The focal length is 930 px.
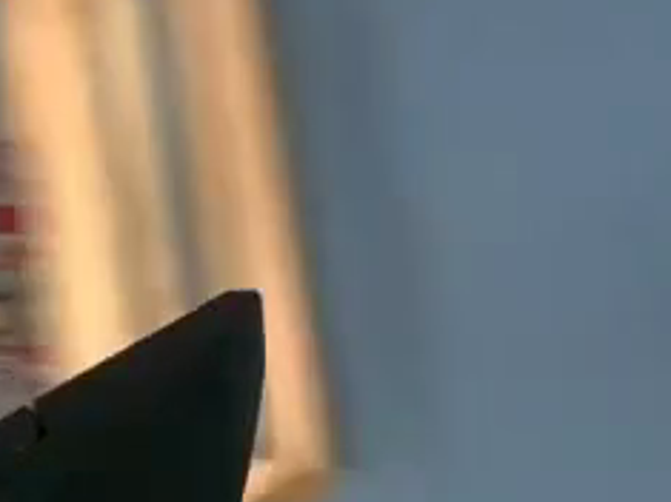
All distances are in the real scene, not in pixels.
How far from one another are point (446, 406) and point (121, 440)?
0.32 m

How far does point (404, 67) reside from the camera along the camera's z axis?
0.39 meters

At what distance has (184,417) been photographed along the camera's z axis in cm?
8.4

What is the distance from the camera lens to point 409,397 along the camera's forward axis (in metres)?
0.38

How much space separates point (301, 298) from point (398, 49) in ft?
0.37

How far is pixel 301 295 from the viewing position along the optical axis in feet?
1.22

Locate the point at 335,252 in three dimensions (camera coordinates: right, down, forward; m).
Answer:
(0.001, 0.000, 0.392)

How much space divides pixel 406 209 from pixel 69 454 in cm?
32.2

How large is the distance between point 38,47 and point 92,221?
4.7 centimetres

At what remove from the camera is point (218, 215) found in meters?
0.40

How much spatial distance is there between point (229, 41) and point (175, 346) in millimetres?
307

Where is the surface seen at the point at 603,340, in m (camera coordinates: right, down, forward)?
(0.108, 0.036, 0.366)

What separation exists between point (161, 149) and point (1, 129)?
7.2cm

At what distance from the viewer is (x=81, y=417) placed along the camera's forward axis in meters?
0.08

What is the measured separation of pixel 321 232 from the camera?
1.291 feet

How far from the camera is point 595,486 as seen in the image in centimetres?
36.4

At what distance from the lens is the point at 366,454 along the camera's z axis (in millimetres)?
385

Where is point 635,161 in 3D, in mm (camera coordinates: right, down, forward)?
(123, -37, 367)
